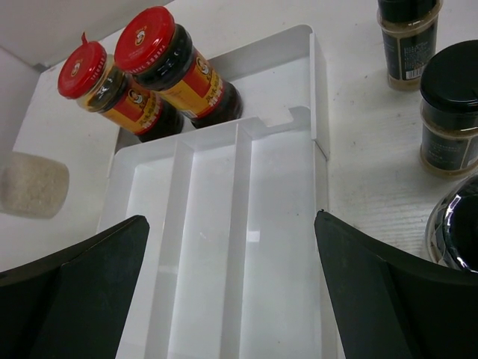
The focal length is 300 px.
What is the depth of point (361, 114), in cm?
27.5
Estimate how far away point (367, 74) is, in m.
0.286
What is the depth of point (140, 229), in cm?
14.0
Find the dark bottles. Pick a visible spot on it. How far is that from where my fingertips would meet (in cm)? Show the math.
Where the fingertips would meet: pixel (230, 220), depth ~ 14.9 cm
Dark bottles: pixel (407, 38), depth ~ 21.0 cm
Forward = object depth - fingertip depth = 21.0 - 14.9 = 6.1 cm
Right of the fingertips ~ 12.6 cm
Down from the fingertips ~ -12.3 cm
Straight-line distance = sqrt(forward**2 + right**2 + down**2) = sqrt(6.1**2 + 12.6**2 + (-12.3)**2) = 18.6 cm
